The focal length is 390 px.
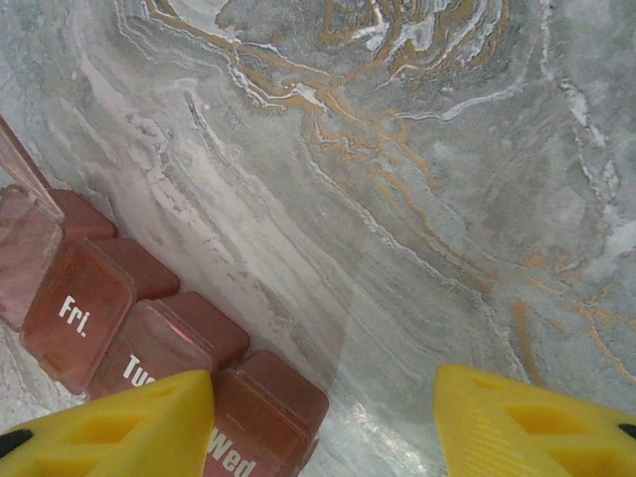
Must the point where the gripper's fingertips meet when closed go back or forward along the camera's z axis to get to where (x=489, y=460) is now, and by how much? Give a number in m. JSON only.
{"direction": "back", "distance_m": 0.028}

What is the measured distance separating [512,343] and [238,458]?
73 mm

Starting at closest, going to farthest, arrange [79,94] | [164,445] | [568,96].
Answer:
[164,445] → [568,96] → [79,94]

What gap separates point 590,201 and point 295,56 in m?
0.084

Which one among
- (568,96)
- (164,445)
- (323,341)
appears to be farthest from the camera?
(323,341)

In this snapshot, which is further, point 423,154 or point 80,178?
point 80,178

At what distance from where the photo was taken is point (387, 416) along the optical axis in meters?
0.105

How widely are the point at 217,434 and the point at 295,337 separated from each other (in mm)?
32

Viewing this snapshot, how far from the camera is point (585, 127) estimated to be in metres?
0.089

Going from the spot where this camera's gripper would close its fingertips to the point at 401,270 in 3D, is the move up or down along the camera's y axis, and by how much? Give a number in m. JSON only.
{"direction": "up", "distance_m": 0.027}

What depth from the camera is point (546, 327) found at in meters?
0.093

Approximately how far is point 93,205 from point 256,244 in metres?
0.062

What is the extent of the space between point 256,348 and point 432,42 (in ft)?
0.318

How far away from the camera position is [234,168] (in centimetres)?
11.5

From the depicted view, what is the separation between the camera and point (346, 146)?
105 millimetres

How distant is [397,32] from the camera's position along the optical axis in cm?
10.0

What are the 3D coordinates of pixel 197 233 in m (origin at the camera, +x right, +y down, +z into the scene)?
(-0.038, -0.002, 0.120)

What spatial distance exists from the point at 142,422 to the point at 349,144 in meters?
0.079

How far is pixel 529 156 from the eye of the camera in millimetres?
93

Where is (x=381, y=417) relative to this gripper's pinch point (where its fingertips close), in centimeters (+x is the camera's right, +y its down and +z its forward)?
(1.6, 1.4, 1.3)

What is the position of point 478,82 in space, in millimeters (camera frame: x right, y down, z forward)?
(39, -38, 95)

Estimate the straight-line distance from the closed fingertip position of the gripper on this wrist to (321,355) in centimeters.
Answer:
1.7

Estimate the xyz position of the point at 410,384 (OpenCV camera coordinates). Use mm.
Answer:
(24, 39, 103)

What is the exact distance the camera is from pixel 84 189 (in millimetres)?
132

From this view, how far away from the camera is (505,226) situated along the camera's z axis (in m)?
0.095

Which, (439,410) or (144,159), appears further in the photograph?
(144,159)

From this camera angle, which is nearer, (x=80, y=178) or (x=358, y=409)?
(x=358, y=409)
